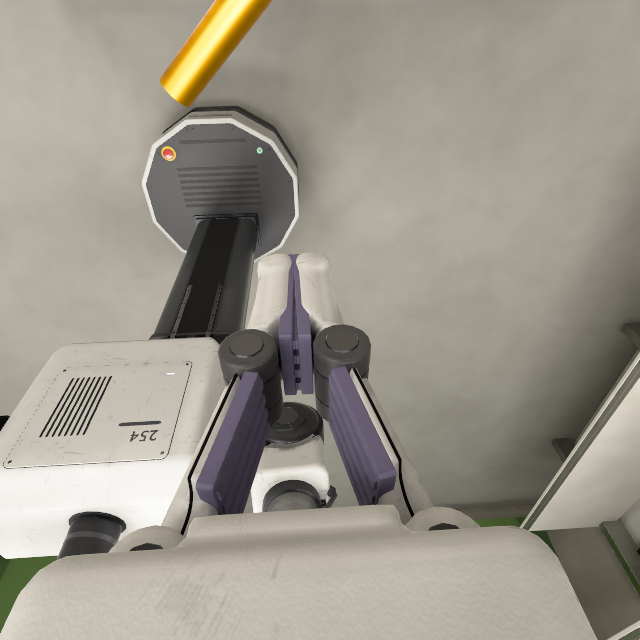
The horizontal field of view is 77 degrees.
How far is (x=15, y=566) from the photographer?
125.30 inches

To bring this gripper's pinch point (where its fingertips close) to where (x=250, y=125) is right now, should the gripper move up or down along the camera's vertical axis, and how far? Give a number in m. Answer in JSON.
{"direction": "up", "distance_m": 0.643}

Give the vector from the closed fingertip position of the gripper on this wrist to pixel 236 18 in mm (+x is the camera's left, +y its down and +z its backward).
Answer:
(67, -268, -224)

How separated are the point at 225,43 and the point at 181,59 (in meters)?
0.05

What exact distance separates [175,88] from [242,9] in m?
0.10

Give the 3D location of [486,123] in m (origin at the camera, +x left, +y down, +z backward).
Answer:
(-0.659, -0.778, -1.576)

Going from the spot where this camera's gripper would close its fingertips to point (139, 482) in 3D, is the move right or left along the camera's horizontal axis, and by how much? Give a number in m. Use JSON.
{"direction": "left", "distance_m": 0.215}

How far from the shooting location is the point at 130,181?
1.64m

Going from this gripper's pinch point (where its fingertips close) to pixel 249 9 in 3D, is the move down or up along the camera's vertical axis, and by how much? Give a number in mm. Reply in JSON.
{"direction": "up", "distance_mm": 274}

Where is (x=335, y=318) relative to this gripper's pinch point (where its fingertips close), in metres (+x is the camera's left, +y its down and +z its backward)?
(-0.013, 0.005, 0.024)

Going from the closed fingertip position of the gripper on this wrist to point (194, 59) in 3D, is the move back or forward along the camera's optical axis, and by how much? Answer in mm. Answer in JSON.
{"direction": "forward", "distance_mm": 242}

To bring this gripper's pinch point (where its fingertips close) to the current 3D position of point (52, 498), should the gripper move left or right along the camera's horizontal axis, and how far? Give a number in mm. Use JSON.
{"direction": "left", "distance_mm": 319}

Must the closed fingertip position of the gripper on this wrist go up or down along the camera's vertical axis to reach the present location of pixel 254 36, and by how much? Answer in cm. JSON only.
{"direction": "up", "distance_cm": 96.1}

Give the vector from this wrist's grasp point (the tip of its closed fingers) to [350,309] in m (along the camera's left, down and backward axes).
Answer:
(-0.172, -0.051, -1.997)

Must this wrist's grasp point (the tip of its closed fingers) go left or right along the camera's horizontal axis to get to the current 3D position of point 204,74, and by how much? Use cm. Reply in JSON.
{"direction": "left", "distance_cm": 10.5}

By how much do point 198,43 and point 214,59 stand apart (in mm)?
18

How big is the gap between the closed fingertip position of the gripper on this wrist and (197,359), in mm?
534

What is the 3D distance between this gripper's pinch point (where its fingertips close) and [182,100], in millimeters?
365

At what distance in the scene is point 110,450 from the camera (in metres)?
0.51

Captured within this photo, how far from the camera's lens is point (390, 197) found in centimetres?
174.8
